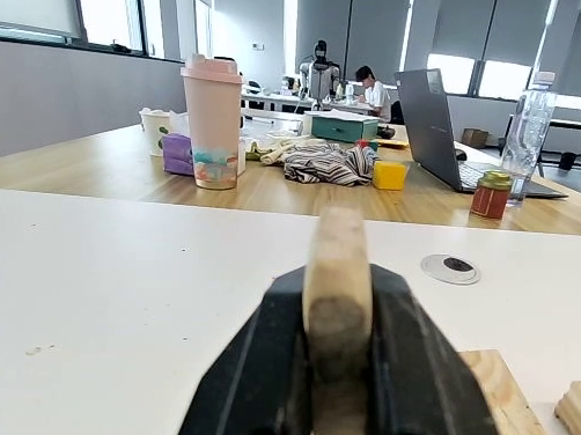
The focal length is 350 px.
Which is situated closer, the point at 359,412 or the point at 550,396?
the point at 359,412

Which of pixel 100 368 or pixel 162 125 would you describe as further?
pixel 162 125

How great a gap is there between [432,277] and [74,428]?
261mm

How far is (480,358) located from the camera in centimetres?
17.7

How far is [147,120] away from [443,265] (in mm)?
607

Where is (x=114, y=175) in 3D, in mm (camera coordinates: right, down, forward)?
(-265, -62, 574)

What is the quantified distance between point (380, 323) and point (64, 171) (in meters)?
0.62

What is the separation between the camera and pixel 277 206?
50.1 cm

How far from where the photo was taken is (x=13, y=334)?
0.22m

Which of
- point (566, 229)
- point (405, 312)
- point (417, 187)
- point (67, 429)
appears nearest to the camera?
point (405, 312)

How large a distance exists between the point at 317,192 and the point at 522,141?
0.37 m

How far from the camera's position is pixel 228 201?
0.50m

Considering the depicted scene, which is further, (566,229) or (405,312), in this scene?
(566,229)

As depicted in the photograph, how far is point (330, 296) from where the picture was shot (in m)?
0.06

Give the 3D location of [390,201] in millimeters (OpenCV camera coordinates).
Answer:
(163, -25, 557)

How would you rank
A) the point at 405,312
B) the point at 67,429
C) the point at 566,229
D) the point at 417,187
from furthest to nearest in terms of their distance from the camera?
the point at 417,187 > the point at 566,229 > the point at 67,429 > the point at 405,312

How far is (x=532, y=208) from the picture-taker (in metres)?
0.54

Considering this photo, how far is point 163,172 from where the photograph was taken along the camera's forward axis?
0.61 m

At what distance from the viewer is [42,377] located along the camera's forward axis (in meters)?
0.19

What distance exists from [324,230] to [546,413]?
0.19 m

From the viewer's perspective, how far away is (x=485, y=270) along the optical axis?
1.010 ft

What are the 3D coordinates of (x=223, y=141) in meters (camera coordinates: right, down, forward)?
(-0.093, -0.107, 0.525)

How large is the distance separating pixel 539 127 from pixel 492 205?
0.18m
